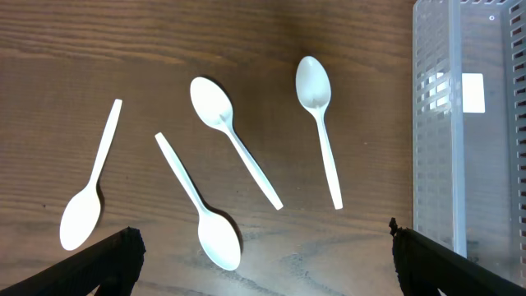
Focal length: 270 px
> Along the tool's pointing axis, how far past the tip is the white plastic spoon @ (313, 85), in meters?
0.224 m
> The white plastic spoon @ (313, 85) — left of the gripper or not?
no
